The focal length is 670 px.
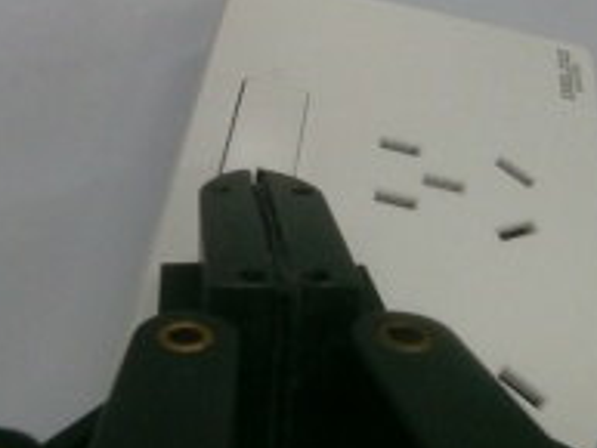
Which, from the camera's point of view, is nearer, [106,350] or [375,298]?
[375,298]

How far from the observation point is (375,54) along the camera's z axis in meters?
0.15

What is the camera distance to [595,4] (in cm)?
21.4

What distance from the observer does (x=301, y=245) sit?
8.5 cm

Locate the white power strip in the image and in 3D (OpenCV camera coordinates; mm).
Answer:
(394, 224), at (17, 0, 129)

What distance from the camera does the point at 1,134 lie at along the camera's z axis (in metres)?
0.15

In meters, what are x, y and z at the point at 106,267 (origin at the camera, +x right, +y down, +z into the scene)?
(-0.041, 0.009, 0.139)

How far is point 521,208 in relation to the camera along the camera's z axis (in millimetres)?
138

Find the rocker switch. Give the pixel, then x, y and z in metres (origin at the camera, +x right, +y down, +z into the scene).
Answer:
(270,125), at (-0.006, -0.020, 0.134)

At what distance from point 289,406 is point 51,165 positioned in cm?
9.4

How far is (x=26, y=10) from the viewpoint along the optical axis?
6.60 inches

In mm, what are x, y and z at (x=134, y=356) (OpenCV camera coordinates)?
(-16, 13, 66)

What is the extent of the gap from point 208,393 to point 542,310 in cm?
8.4

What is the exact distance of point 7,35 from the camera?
16.2cm

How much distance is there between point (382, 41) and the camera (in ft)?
0.50

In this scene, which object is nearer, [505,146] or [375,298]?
[375,298]

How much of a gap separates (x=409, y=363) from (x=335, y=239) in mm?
22

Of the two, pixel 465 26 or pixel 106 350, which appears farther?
pixel 465 26

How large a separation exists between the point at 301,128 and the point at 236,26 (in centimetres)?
3.1
